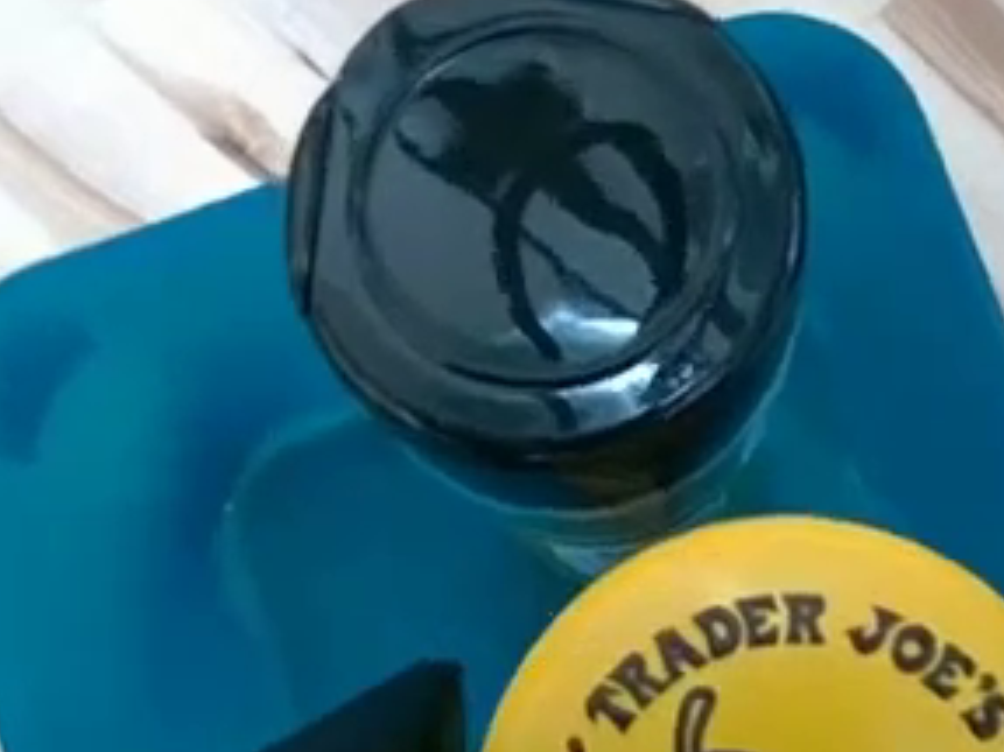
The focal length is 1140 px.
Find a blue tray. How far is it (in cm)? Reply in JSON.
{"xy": [106, 445], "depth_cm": 16.0}
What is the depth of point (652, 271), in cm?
8.9
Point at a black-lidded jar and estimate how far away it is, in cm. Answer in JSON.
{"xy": [550, 183], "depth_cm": 9.0}
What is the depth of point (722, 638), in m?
0.083
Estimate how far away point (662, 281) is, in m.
0.089
